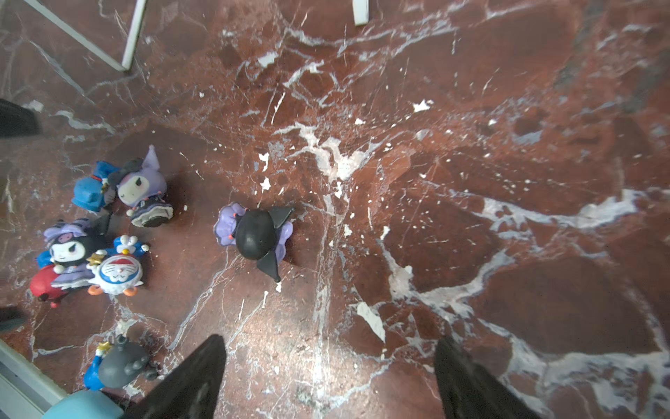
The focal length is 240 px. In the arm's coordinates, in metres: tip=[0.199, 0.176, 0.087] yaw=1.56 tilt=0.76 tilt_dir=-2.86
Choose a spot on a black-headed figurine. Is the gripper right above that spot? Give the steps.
Black-headed figurine: pixel (259, 236)
Going straight down, the gripper lands at: (352, 314)
Offset right in the image ≈ -0.060 m
Offset up in the image ≈ 0.050 m
Image right, in the arm's axes = (cos(yaw), sin(yaw)) = (cos(1.56), sin(1.56)) = (0.011, 1.000)
Image up, in the arm's axes = (-sin(yaw), cos(yaw)) = (-1.000, 0.011)
Move = offset right · image right + offset up · image up = -0.060 · (0.011, 1.000) + 0.050 · (-1.000, 0.011) = (-0.051, -0.059) m
Target = tip + move = (0.199, 0.176) + (-0.051, -0.059) = (0.148, 0.117) m
Distance to move = √((-0.051)² + (-0.059)²) = 0.078 m
Lined up (within 0.02 m)? 0.078 ≥ 0.02, so no
